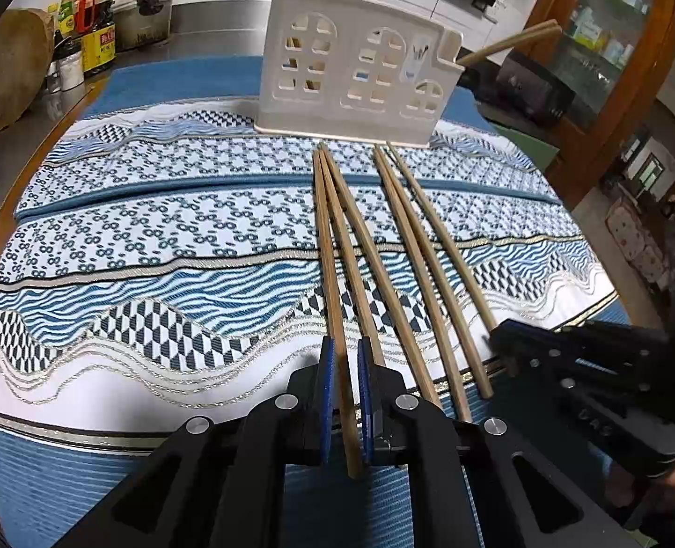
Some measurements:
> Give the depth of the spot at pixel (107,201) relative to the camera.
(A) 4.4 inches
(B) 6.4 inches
B
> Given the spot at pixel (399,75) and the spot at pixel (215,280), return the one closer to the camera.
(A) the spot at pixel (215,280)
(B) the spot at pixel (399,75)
A
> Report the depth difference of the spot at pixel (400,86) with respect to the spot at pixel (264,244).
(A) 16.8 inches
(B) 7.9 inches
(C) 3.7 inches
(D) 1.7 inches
D
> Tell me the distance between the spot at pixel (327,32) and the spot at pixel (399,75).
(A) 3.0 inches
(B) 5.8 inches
A
